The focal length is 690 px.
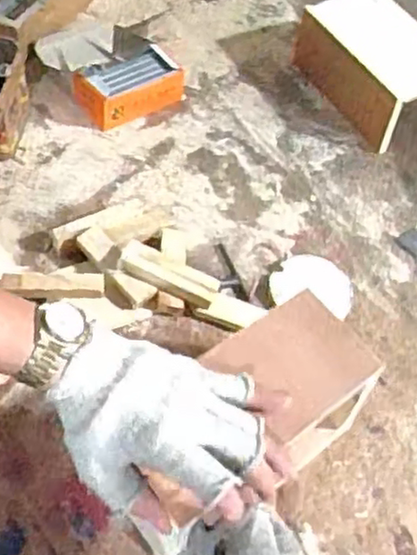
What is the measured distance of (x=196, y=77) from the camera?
0.844m

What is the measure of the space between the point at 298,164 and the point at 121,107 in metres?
0.212

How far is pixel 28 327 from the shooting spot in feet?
1.425

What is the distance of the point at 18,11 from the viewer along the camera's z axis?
2.821 feet

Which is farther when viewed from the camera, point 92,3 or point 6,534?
point 92,3

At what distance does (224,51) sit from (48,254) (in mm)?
367

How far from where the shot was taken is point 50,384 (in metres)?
0.446

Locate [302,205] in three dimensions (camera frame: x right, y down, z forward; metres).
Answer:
(0.101, -0.078, 0.743)

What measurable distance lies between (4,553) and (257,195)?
41.5 centimetres

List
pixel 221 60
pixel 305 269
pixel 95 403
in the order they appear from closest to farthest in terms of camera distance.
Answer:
pixel 95 403
pixel 305 269
pixel 221 60

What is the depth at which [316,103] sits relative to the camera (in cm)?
81.1

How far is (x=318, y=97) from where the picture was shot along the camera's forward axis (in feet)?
2.666

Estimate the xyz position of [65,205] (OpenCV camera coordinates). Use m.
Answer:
(-0.151, -0.076, 0.726)

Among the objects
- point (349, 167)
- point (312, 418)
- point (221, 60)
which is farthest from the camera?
point (221, 60)

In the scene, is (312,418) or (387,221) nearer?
(312,418)

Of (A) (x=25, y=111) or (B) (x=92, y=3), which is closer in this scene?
(A) (x=25, y=111)

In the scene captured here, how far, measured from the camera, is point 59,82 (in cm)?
81.3

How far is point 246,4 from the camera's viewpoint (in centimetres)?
93.1

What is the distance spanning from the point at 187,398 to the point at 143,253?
225 millimetres

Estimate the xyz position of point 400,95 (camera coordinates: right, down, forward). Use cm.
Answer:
(20.8, -19.8, 73.5)

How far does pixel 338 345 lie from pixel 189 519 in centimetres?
16.6

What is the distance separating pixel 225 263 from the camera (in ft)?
2.269

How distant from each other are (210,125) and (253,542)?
1.648 feet
